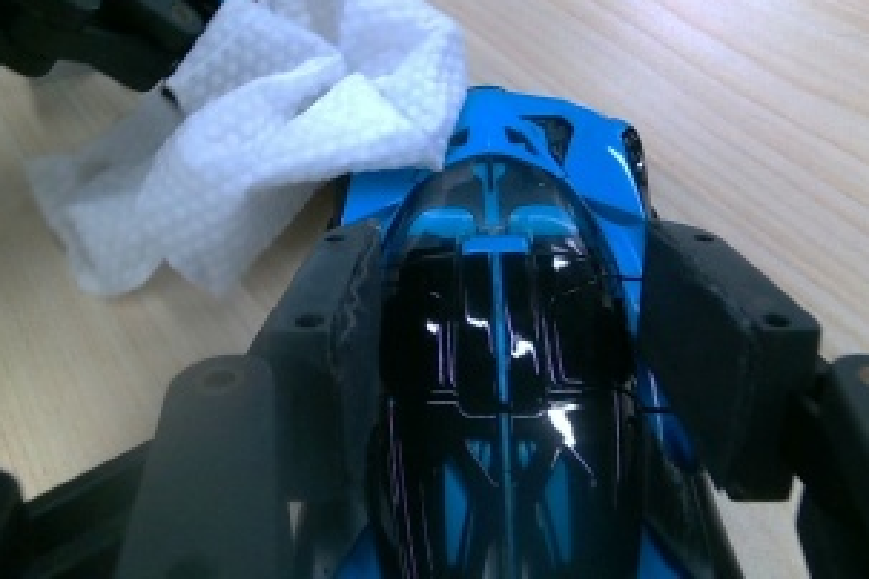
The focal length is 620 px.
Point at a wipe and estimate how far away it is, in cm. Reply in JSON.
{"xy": [316, 84], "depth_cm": 14.2}
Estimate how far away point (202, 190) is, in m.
0.129
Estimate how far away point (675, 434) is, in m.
0.084
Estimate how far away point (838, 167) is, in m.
0.156
